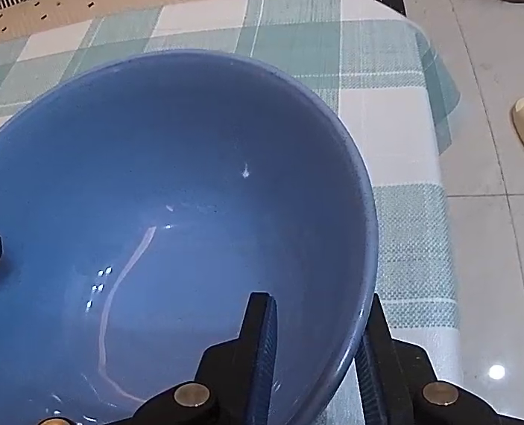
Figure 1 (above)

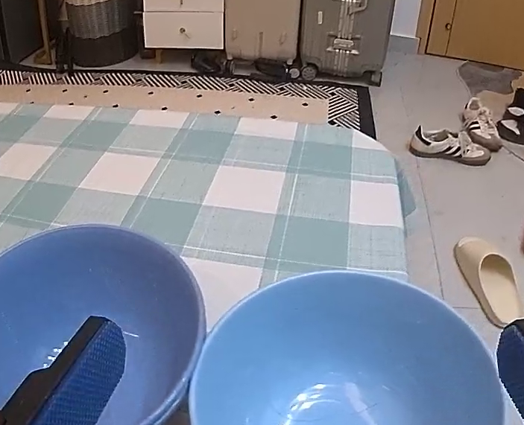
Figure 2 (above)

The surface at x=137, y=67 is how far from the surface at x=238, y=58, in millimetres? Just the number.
515

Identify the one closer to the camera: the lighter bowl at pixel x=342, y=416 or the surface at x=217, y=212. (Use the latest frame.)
lighter bowl at pixel x=342, y=416

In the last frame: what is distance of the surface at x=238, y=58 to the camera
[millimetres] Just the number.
2054

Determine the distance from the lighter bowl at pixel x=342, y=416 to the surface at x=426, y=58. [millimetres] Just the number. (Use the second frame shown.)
2381

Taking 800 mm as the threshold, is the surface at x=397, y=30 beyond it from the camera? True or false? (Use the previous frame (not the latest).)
false

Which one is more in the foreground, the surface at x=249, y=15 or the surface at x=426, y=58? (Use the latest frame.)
surface at x=249, y=15

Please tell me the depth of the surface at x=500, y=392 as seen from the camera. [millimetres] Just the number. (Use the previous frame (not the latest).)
631

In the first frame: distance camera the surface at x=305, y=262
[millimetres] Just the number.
177

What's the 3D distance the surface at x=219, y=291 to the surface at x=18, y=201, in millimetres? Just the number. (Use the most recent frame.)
314

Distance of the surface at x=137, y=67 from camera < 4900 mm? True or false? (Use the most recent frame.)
true

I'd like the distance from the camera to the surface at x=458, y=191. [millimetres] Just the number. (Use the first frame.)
829

